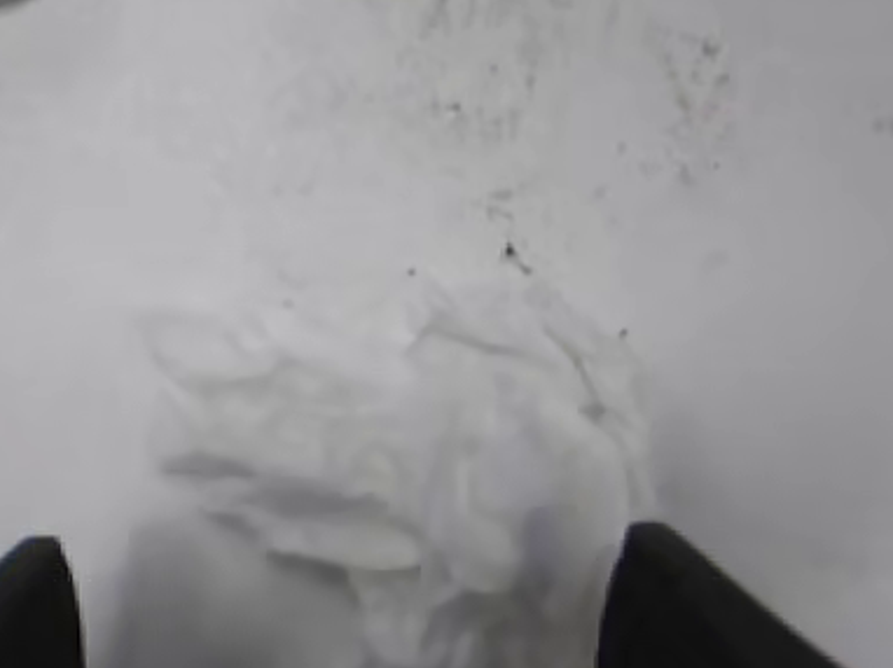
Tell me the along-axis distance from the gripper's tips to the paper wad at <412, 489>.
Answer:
1.9 cm
